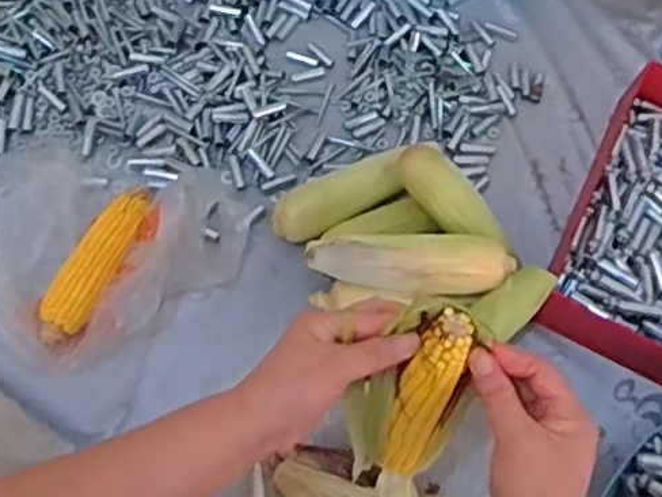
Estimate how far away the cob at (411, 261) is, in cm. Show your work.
Edges: (309, 266), (517, 264)
Physical size ≈ 19.4 cm
Size in the image = √((517 - 309)² + (266 - 264)²) = 208 px
Focal length ≈ 760 px
Distance = focal length · physical size / size in the image = 760 · 19.4 / 208 = 70.9 cm
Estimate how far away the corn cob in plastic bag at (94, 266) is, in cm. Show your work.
Edges: (139, 188), (44, 343)
Physical size ≈ 17.7 cm
Size in the image = √((139 - 44)² + (343 - 188)²) = 182 px
Distance = focal length · physical size / size in the image = 760 · 17.7 / 182 = 73.9 cm
